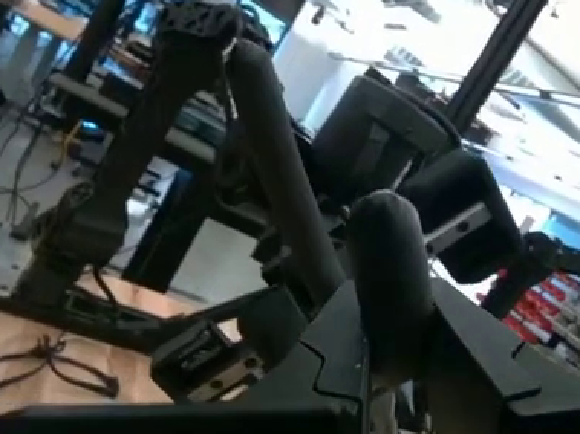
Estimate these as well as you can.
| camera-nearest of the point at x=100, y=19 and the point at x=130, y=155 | The point at x=130, y=155. |
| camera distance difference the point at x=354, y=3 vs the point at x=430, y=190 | 4.75 m. |
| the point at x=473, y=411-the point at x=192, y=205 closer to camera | The point at x=473, y=411. |
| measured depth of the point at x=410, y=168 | 0.31 m. |
